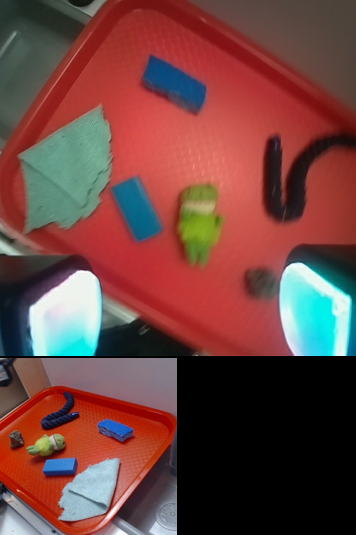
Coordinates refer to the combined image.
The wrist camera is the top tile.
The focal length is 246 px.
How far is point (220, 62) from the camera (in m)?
0.298
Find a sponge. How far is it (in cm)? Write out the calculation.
Pixel: (174, 83)
Endpoints: (146, 69), (204, 102)
Size in pixels = sqrt((204 - 146)**2 + (102 - 69)**2) = 67 px
True size ~ 7.8 cm
Depth = focal length * true size / size in pixels = 246 * 7.8 / 67 = 28.6 cm
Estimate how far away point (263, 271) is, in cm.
28.8
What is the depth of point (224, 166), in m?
0.293
